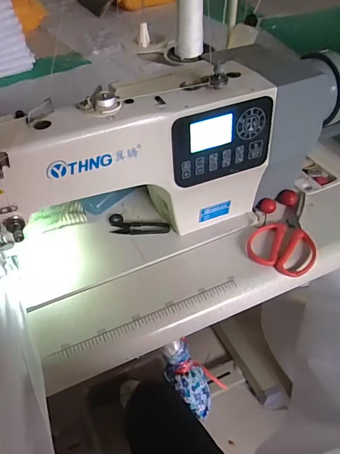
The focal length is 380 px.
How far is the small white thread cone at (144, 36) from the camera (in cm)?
93.7
